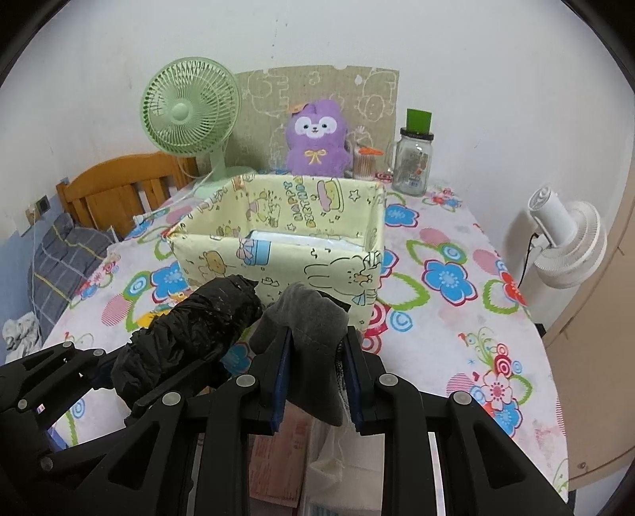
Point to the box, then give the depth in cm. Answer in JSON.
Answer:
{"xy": [222, 258], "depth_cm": 19.1}

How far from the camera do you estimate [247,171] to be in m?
0.557

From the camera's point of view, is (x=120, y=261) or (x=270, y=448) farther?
(x=120, y=261)

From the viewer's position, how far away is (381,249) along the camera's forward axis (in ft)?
0.569

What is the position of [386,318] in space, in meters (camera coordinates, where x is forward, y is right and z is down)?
(0.246, 0.074, 0.048)

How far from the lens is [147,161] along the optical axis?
0.580m

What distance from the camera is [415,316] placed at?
9.63 inches

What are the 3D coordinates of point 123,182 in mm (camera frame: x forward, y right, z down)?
(635, -695, -323)

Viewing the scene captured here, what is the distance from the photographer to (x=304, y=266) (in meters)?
0.181

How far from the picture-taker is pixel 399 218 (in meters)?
0.402

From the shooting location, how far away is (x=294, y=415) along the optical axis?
169 millimetres

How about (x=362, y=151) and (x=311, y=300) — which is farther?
(x=362, y=151)

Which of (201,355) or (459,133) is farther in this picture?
(459,133)

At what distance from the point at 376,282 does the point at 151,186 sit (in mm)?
813

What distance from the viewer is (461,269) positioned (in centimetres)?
30.0

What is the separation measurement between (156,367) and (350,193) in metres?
0.267

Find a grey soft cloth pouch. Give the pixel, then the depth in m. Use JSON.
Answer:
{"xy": [310, 318], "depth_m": 0.110}

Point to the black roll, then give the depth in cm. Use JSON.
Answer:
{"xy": [191, 337], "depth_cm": 12.1}

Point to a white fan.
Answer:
(568, 242)

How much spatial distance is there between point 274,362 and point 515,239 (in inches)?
34.90

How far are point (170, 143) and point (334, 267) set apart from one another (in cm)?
43.9
